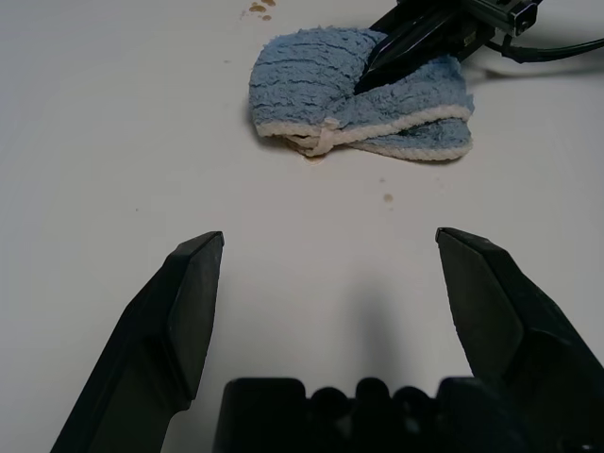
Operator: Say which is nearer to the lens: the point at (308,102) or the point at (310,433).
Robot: point at (310,433)
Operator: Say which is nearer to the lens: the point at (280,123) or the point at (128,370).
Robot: point at (128,370)
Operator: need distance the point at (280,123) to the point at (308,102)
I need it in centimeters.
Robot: 2.1
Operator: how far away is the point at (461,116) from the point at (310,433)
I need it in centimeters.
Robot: 22.7
